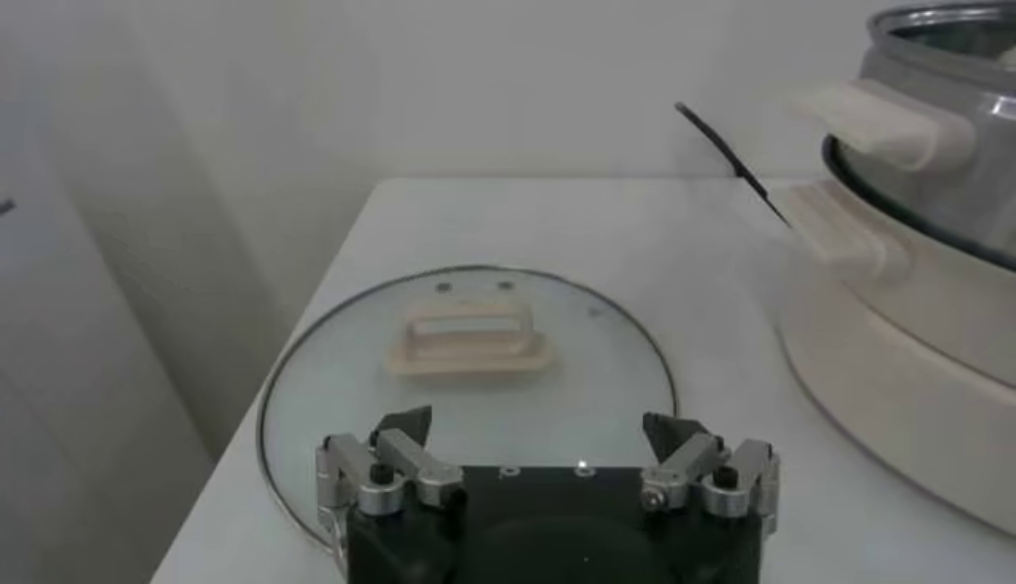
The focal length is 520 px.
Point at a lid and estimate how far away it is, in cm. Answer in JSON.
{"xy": [502, 345], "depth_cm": 34.8}
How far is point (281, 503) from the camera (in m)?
0.290
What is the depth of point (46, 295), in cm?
51.2
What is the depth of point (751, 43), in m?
0.563
